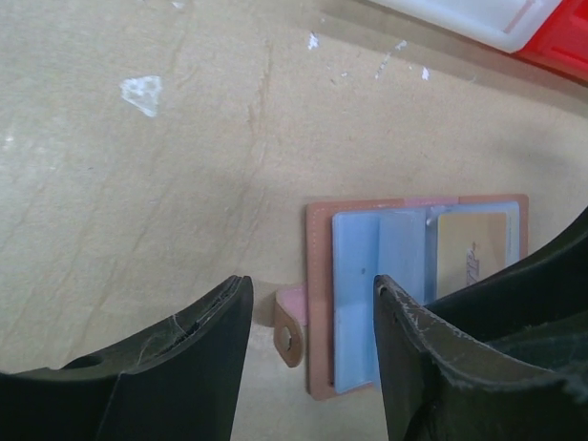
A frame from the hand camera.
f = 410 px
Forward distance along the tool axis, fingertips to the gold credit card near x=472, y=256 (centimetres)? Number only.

6.8

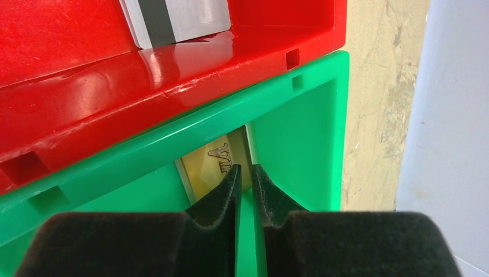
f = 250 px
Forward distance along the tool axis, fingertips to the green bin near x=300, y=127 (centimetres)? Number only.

2.0

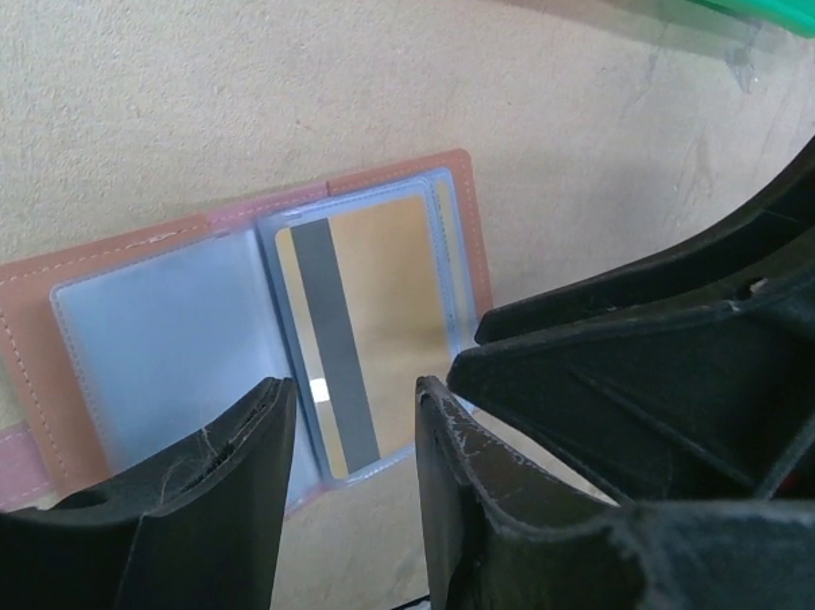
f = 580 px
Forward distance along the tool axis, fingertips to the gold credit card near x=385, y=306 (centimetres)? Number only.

5.1

